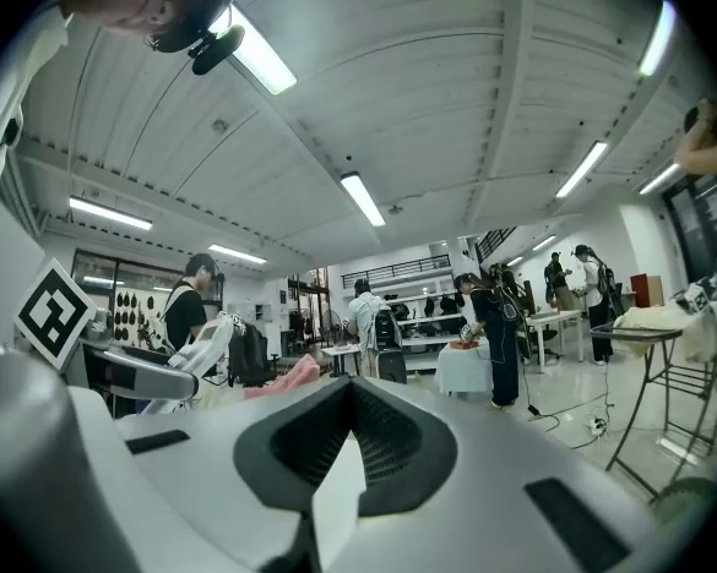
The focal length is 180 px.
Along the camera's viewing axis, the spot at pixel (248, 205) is 236 cm out.
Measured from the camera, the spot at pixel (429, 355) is 348 cm away.
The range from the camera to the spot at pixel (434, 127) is 150 cm.
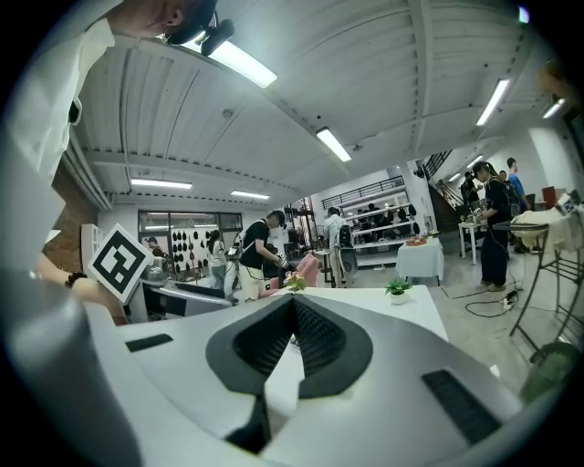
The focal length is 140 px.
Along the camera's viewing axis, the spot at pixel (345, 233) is 214 cm out.
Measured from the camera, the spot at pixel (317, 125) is 200 cm away.
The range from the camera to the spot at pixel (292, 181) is 427 cm.
